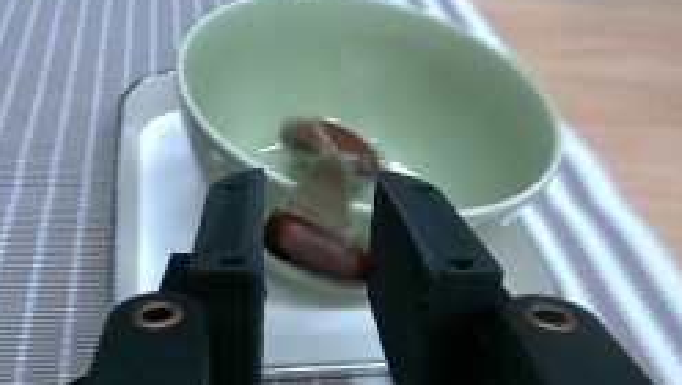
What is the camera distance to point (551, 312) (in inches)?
3.03

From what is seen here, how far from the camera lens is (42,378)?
164 mm

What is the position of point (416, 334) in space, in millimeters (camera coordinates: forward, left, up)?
(83, -10, -19)

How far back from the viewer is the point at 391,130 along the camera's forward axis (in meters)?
0.247

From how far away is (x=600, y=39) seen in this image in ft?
1.384

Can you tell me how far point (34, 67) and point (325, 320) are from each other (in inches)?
7.38

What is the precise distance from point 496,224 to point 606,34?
31.4 centimetres

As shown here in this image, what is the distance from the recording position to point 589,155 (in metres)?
0.313

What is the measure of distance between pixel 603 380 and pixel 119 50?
284 millimetres

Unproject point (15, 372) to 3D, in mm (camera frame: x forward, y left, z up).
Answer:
(163, 96, -53)

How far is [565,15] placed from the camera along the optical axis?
438mm

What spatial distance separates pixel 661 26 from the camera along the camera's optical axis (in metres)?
0.460

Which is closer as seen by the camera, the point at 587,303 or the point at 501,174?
the point at 501,174

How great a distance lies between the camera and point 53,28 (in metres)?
0.296

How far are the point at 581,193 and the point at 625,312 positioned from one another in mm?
66

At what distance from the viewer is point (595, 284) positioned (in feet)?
0.809

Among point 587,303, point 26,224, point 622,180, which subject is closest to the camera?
point 26,224

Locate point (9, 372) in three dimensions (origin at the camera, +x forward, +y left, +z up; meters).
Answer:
(0.163, 0.097, -0.053)

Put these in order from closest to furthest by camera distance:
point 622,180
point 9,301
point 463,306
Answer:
point 463,306 < point 9,301 < point 622,180

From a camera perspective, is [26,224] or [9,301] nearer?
[9,301]

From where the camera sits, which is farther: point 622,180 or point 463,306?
point 622,180

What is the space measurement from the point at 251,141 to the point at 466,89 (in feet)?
0.271

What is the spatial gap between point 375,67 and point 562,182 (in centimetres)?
11.1
